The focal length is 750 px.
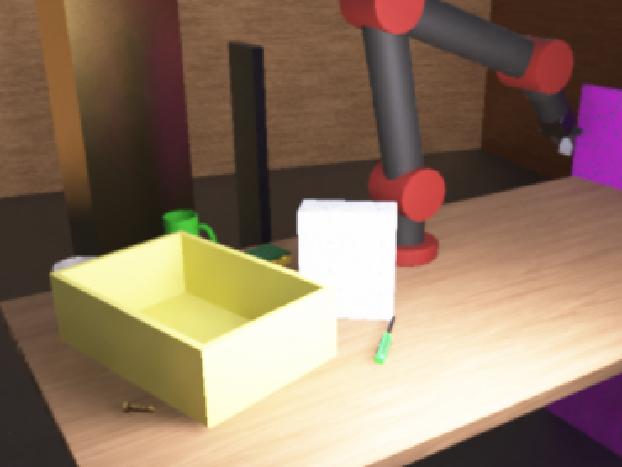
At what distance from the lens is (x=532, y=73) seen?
151.2cm

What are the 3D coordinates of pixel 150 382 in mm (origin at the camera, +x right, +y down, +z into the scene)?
(-231, 215, 1083)

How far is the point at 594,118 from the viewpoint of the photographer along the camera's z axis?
6.597 feet

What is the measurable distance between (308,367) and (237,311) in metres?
0.228

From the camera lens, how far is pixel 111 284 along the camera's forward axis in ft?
4.228

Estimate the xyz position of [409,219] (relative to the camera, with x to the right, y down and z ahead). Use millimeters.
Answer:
(199, -29, 1503)

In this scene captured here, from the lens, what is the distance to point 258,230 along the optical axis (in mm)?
2709

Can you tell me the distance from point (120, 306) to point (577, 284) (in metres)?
0.852

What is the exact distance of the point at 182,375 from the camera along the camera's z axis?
3.334 ft

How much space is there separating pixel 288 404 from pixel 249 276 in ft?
0.910

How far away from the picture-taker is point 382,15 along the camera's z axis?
130.5 cm

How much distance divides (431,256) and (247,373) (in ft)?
1.984

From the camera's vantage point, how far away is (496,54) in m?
1.471

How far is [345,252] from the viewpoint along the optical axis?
126.1 cm

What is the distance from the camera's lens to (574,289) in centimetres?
139.4

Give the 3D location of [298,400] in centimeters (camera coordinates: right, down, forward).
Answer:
(-1.8, 24.0, 106.5)
